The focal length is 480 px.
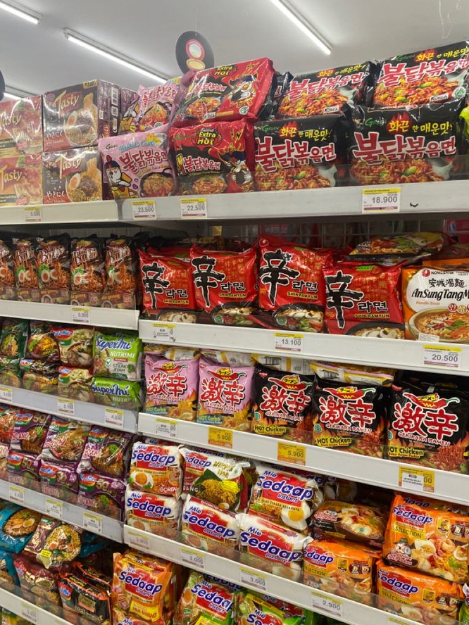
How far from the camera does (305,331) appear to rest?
1382mm

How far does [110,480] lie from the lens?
179 cm

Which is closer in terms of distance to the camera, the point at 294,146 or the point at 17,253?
the point at 294,146

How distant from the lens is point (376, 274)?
126cm

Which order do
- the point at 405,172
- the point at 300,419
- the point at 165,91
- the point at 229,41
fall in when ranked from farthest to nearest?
the point at 229,41
the point at 165,91
the point at 300,419
the point at 405,172

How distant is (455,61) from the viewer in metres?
1.22

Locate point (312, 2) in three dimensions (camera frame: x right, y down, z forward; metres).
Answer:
(0.61, -2.41, 3.77)

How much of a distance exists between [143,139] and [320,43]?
3.43m

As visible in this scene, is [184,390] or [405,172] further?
[184,390]

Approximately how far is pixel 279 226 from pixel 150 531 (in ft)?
3.93

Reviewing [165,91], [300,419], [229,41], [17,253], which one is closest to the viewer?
[300,419]

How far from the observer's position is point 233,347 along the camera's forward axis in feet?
4.82

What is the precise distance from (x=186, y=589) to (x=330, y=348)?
0.99m

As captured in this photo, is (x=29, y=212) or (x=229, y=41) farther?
(x=229, y=41)

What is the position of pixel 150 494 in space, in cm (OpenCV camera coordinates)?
(-29, 63, 165)

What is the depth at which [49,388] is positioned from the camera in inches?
77.8

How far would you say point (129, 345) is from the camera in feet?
5.68

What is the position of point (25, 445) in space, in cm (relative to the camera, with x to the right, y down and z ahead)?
(-90, 57, 205)

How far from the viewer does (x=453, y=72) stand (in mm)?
1206

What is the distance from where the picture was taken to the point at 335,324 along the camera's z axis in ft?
4.37

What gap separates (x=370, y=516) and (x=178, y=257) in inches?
39.7

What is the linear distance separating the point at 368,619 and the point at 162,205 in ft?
4.35

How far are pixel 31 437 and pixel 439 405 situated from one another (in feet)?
5.38
